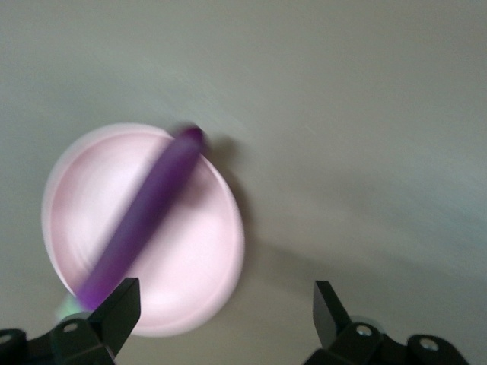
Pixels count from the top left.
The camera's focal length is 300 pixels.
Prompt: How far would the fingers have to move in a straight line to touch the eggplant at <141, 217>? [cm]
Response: 10.6

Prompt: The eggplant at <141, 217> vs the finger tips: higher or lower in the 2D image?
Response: higher

